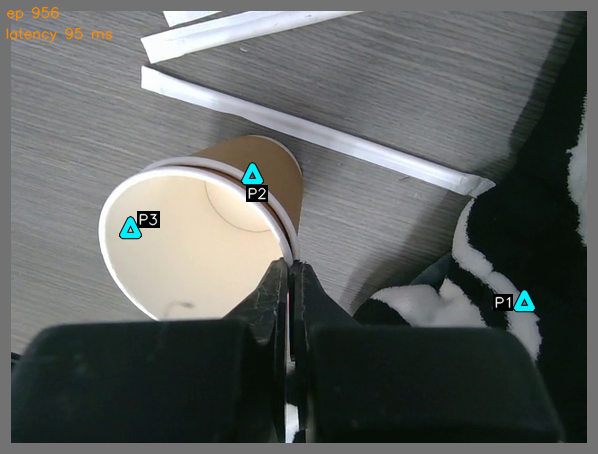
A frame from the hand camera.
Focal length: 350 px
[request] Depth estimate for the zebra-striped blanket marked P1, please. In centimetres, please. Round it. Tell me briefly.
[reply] Somewhere near 17 cm.
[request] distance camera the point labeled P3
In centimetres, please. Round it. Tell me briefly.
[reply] The camera is 15 cm from the point labeled P3.
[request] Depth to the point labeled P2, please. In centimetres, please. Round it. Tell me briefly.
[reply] Roughly 14 cm from the viewpoint.
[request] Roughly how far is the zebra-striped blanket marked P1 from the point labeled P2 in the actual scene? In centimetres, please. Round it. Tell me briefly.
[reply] I get 14 cm.
